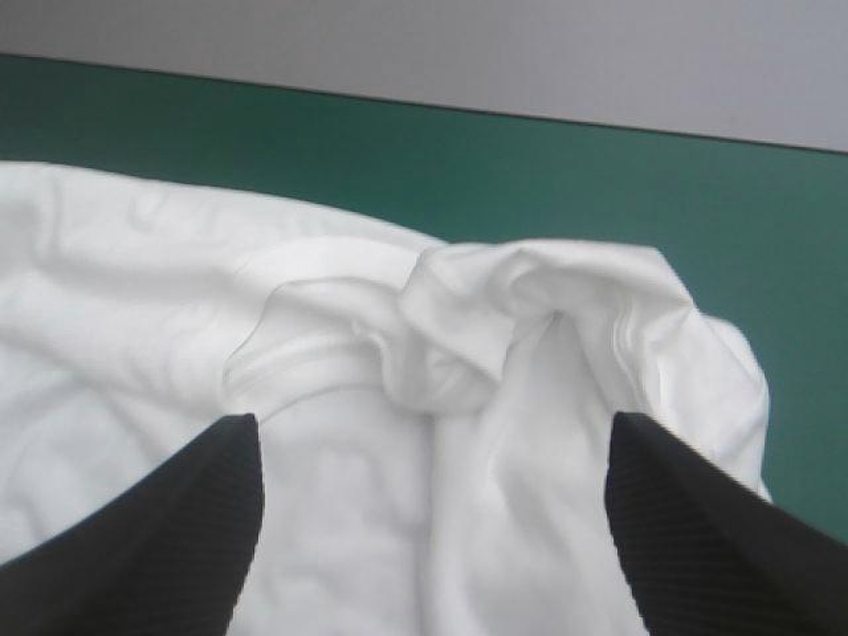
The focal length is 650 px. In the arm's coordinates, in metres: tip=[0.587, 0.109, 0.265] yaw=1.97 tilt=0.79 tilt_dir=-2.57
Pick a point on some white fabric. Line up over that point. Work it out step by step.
White fabric: at (433, 387)
Where the gripper would land: (489, 525)
Gap right in the picture ≈ -0.023 m
Gap up in the picture ≈ 0.057 m
Picture right, in the arm's axes = (cos(yaw), sin(yaw)) = (cos(1.97), sin(1.97)) = (-0.389, 0.921)
Picture up, in the arm's axes = (-sin(yaw), cos(yaw)) = (-0.921, -0.389)
Move = gap right × picture right + gap up × picture up = -0.023 × (-0.389, 0.921) + 0.057 × (-0.921, -0.389) = (-0.044, -0.043) m
Target = tip + move = (0.587, 0.109) + (-0.044, -0.043) = (0.543, 0.066) m
Distance to move = √((-0.044)² + (-0.043)²) = 0.062 m
Already lined up (within 0.02 m)? 0.062 ≥ 0.02, so no
